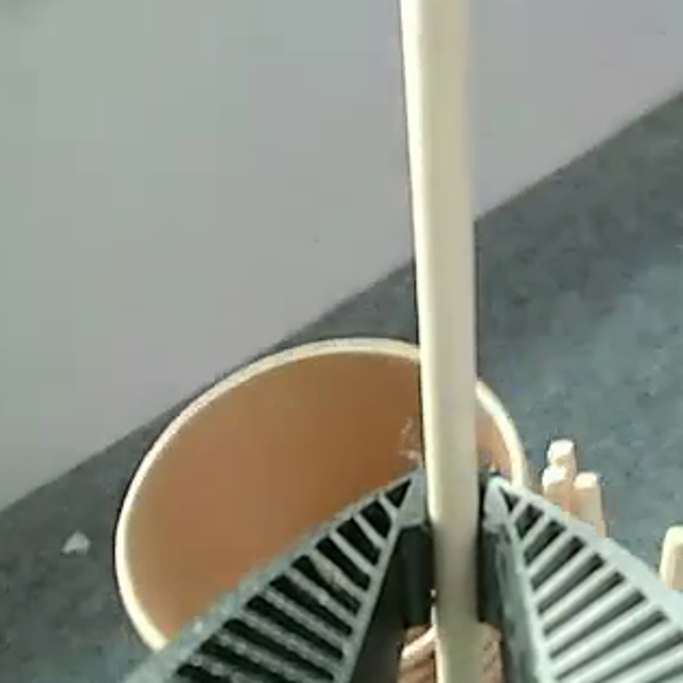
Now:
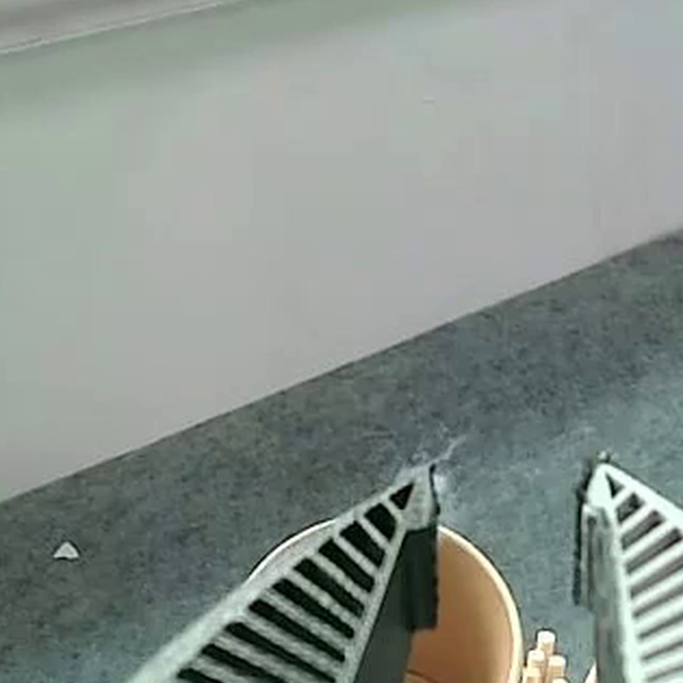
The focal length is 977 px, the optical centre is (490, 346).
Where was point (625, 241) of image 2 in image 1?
[639, 104]
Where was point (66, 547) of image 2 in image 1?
[76, 539]
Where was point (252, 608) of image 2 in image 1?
on the gripper
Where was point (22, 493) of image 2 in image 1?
[25, 494]
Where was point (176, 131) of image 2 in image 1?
[82, 35]
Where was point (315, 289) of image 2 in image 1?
[296, 209]
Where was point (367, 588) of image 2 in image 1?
on the gripper
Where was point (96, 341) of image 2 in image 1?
[59, 304]
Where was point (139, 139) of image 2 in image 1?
[41, 52]
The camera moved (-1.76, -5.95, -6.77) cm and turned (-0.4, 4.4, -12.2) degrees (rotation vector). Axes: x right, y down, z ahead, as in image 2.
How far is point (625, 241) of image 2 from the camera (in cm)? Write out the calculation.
Match in image 1: (639, 104)
Lens distortion: small
Without the rotation = (639, 104) rotated by (0.4, -4.4, 12.2) degrees = (612, 128)
Parallax in y = 128 - 241 = -113 px
Pixels from centre = 128 - 346 = -218 px
Depth = (focal length * move down - pixels from centre * move ahead) / parallax = (977 * (-5.95) - (-218) * (-6.77)) / (-113) = (-5813.15 - 1475.86) / (-113) = -7289.01 / (-113) = 64.5 cm
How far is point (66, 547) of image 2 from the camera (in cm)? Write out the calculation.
Match in image 1: (76, 539)
Lens distortion: small
Without the rotation = (76, 539) rotated by (0.4, -4.4, 12.2) degrees = (-47, 436)
Parallax in x = -47 - 66 = -113 px
Pixels from centre = -47 - 490 = -537 px
Depth = (focal length * move right - pixels from centre * move ahead) / parallax = (977 * (-1.76) - (-537) * (-6.77)) / (-113) = (-1719.52 - 3635.49) / (-113) = -5355.01 / (-113) = 47.4 cm
